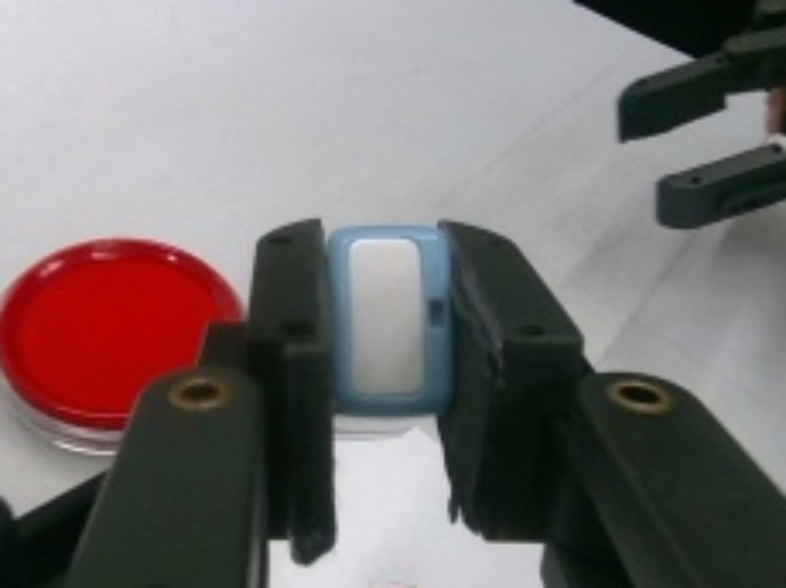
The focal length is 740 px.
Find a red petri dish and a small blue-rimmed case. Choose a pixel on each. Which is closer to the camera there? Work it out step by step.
Red petri dish: at (107, 312), depth ≈ 23.6 cm
Small blue-rimmed case: at (391, 268), depth ≈ 10.4 cm
Compare the depths: 10.4 < 23.6
Closer: small blue-rimmed case
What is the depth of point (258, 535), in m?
0.063
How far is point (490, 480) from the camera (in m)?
0.090
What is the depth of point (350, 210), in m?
0.308
